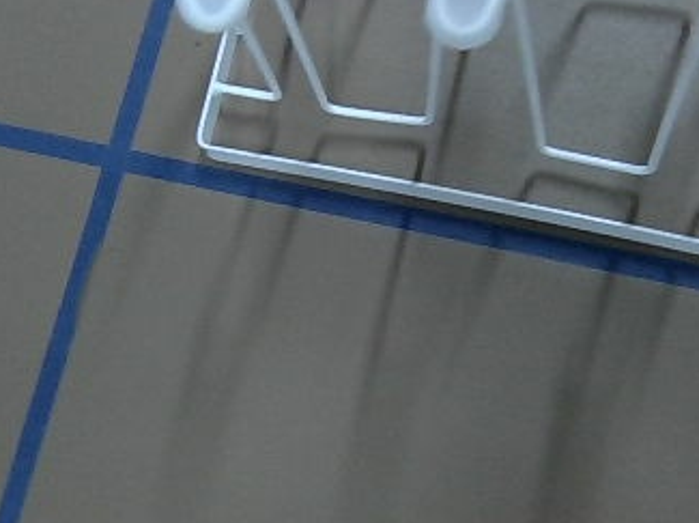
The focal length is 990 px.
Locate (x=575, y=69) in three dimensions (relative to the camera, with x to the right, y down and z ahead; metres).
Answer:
(0.092, -0.078, 0.405)

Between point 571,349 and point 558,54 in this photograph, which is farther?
point 558,54

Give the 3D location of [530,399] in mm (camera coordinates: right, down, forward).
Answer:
(69, 53, 378)

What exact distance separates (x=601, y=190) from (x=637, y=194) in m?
0.014

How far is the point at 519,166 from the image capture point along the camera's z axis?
39.9 centimetres

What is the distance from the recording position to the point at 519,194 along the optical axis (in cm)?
39.6

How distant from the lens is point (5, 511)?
394 millimetres

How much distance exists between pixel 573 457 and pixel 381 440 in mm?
73

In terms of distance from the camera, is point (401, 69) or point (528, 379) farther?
point (401, 69)

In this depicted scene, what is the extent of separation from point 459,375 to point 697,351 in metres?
0.091

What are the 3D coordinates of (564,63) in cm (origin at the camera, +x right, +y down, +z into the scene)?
(8.8, -8.0, 40.6)

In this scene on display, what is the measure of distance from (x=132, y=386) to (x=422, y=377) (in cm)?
11.7

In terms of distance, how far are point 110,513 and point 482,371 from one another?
15.6cm

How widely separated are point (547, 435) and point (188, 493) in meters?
0.141

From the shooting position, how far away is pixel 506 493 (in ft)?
1.216

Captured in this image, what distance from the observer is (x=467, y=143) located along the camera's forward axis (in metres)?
0.403

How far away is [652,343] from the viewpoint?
377mm

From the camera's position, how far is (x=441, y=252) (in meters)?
0.395

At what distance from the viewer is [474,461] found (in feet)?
1.230

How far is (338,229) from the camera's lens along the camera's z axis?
0.403 meters

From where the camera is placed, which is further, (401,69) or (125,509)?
(401,69)
